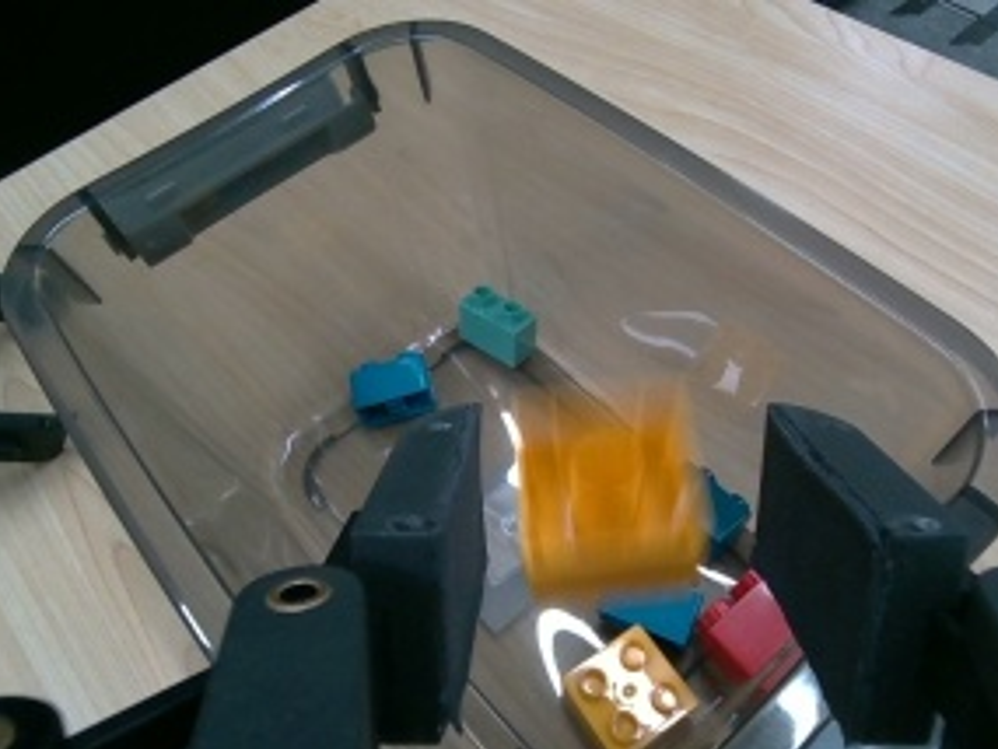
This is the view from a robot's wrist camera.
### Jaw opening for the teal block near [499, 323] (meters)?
About 0.034 meters across.

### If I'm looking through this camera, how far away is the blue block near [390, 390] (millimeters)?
Roughly 308 millimeters from the viewpoint.

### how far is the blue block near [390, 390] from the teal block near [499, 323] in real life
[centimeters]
Looks like 5.2 centimeters.

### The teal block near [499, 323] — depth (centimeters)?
Roughly 31.7 centimeters from the viewpoint.

